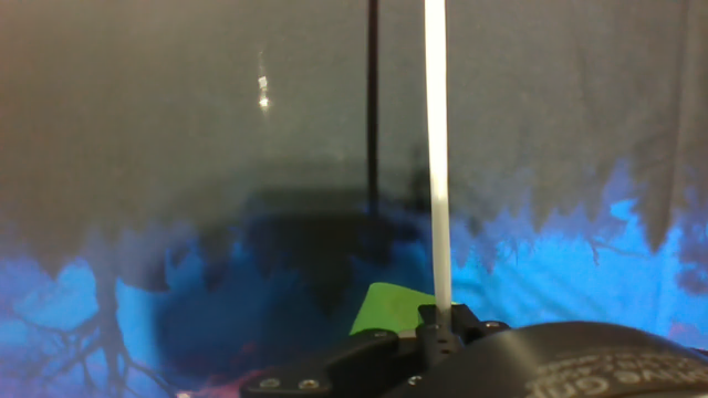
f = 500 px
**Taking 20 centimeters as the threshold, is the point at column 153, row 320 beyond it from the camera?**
yes

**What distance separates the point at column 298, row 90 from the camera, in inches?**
About 14.1 inches.

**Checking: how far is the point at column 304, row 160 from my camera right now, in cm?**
36.6 centimeters from the camera.

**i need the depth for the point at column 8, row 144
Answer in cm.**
Depth: 33.3 centimeters.

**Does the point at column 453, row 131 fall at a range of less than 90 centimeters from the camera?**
yes

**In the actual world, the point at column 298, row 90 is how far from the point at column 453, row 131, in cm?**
Somewhere around 12.0 centimeters.

